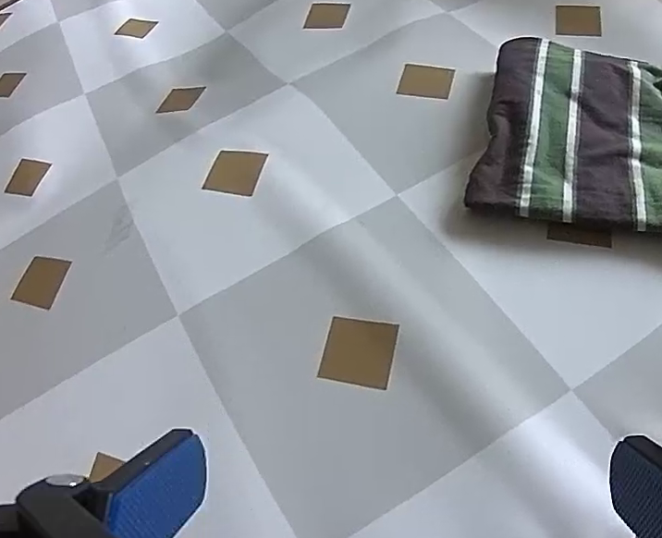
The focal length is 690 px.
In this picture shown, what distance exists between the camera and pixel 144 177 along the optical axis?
54.7 cm

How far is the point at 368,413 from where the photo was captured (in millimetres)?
386

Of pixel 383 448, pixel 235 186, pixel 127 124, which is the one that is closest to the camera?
pixel 383 448

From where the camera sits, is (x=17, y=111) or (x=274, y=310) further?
(x=17, y=111)

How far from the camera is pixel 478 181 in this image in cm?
45.5

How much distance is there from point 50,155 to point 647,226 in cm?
54.8

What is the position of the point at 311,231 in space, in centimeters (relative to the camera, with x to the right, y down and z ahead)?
(-1.4, -2.6, 47.6)

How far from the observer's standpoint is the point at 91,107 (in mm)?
687

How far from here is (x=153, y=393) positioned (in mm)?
422

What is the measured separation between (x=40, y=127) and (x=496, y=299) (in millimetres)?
520

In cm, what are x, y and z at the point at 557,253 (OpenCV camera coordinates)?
(14.5, -1.0, 42.8)

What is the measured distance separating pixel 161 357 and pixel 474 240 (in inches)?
8.61

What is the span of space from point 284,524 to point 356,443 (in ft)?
0.20

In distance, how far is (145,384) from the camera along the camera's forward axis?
1.402ft

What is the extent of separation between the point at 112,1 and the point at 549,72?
60.9 cm

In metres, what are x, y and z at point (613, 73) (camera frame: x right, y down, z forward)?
(0.221, -0.157, 0.498)

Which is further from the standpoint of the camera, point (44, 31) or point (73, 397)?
point (44, 31)

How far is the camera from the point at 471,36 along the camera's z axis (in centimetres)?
59.7

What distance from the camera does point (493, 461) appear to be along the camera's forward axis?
35.3 cm

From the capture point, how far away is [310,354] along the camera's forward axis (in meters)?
0.42

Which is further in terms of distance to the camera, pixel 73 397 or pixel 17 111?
pixel 17 111

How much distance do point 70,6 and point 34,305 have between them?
1.764ft

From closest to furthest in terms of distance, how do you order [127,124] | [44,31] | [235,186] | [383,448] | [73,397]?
[383,448] < [73,397] < [235,186] < [127,124] < [44,31]
